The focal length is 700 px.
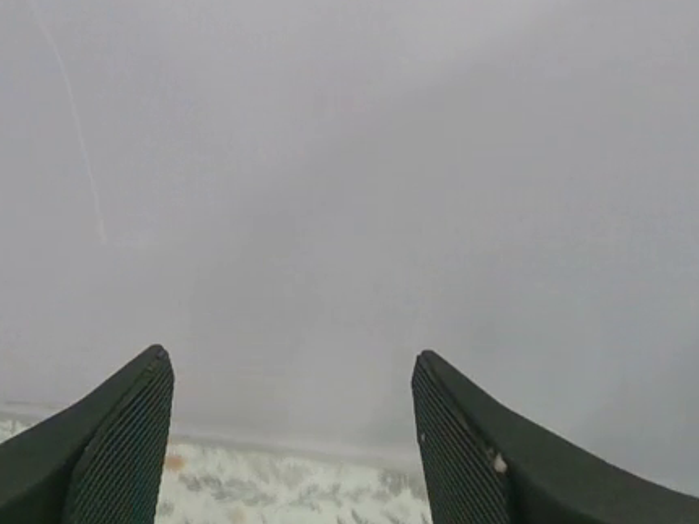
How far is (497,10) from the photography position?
583mm

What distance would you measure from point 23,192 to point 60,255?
74mm

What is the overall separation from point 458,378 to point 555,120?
0.539 m

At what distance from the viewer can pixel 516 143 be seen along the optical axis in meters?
0.632

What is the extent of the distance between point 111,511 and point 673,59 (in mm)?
617

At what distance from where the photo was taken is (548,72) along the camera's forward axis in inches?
23.75

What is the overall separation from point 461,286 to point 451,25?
0.247m

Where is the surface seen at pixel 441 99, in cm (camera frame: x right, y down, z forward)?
(7.9, -14.1, 61.6)

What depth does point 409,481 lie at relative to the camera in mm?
764

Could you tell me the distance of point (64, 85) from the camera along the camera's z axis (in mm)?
618

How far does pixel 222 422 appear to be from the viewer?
791mm

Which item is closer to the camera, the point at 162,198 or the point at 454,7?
the point at 454,7

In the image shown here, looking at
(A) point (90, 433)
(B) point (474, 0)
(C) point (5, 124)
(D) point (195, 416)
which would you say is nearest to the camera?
(A) point (90, 433)

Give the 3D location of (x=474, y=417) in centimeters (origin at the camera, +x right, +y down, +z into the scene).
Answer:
(1.9, 2.3, 10.6)

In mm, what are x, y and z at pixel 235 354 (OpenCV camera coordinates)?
(-123, 100, 745)

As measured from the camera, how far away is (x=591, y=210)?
0.657 m

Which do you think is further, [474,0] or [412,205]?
[412,205]

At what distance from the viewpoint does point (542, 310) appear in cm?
70.7

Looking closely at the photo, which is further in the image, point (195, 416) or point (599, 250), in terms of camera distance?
point (195, 416)

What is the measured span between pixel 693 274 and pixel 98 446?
2.278ft

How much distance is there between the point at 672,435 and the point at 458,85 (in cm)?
45.8

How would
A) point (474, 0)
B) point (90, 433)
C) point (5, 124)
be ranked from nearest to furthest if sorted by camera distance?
point (90, 433)
point (474, 0)
point (5, 124)

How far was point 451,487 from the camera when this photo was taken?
11.4 centimetres
